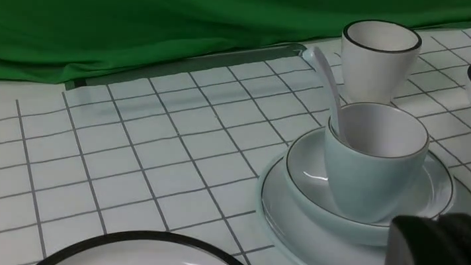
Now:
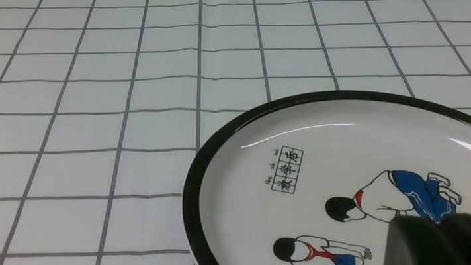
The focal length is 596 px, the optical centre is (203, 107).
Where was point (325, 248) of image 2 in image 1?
out of view
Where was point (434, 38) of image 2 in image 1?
[178, 155]
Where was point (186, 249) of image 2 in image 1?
out of view
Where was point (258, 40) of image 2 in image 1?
[29, 181]
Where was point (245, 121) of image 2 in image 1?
out of view
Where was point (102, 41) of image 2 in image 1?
out of view
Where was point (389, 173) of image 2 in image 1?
out of view
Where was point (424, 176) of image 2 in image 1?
out of view
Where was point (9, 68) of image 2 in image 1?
out of view
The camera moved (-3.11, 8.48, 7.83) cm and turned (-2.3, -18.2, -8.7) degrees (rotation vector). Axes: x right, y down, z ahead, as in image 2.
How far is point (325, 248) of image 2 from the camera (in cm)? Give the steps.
In image 1: out of view, so can't triangulate
Depth by eye ≈ 28.7 cm
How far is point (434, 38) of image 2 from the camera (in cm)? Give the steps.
In image 1: (178, 155)
Lens distortion: small
With the camera's turn undone = (178, 155) rotated by (2.3, 18.2, 8.7) degrees = (365, 142)
Shift in y = 142 − 38 = 104 px
Pixels from centre = 142 − 107 = 35 px
Depth = (focal length × move down − pixels from centre × move ahead) ÷ shift = (596 × 8.48 − 35 × 7.83) ÷ 104 = (5054.08 − 274.05) ÷ 104 = 4780.03 ÷ 104 = 46.0 cm
